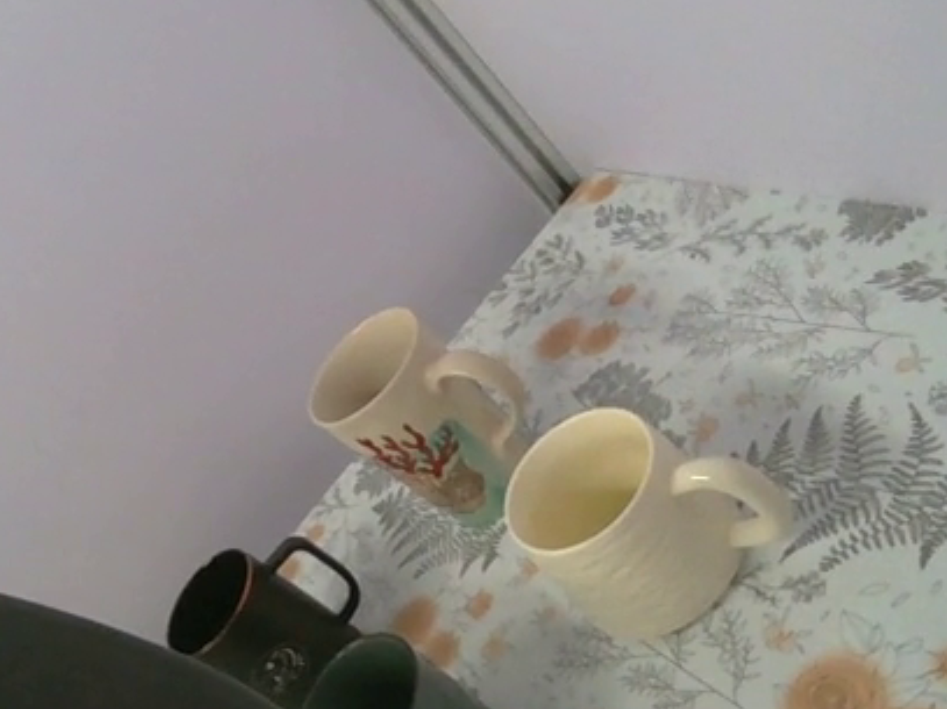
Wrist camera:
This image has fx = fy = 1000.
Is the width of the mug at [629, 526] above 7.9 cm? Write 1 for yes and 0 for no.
1

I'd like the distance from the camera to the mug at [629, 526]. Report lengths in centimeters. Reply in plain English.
Maybe 47.9 cm.

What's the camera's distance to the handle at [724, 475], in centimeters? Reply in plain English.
Roughly 46.7 cm from the viewpoint.

